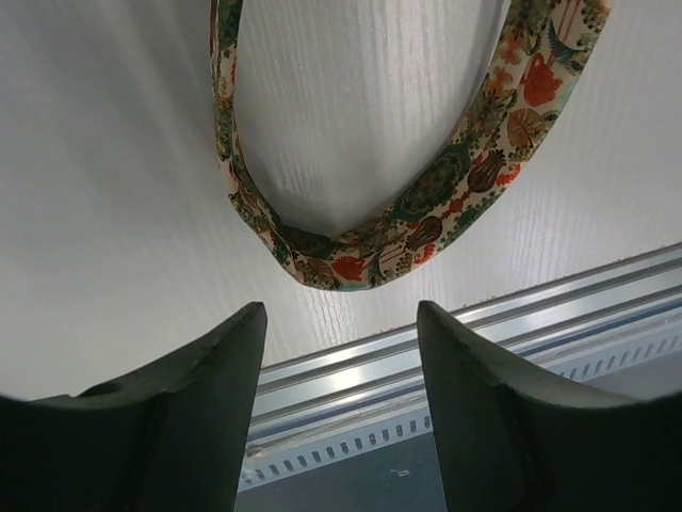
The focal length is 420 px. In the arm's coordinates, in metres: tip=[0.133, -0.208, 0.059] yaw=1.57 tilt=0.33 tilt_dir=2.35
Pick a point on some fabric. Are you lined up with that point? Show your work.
Fabric: at (548, 37)
Spot straight below the gripper: (321, 257)
Offset right in the picture ≈ 0.078 m
Offset up in the picture ≈ 0.079 m
Picture right, in the arm's axes = (cos(yaw), sin(yaw)) = (cos(1.57), sin(1.57)) = (0.001, 1.000)
Picture up, in the arm's axes = (-sin(yaw), cos(yaw)) = (-1.000, 0.001)
Move = offset right * picture right + offset up * picture up = 0.078 * (0.001, 1.000) + 0.079 * (-1.000, 0.001) = (-0.079, 0.078) m
New position = tip + move = (0.133, -0.208) + (-0.079, 0.078) = (0.054, -0.130) m
Distance to move = sqrt((-0.079)^2 + 0.078^2) = 0.111 m
Lined up (within 0.02 m)? 0.111 >= 0.02, so no
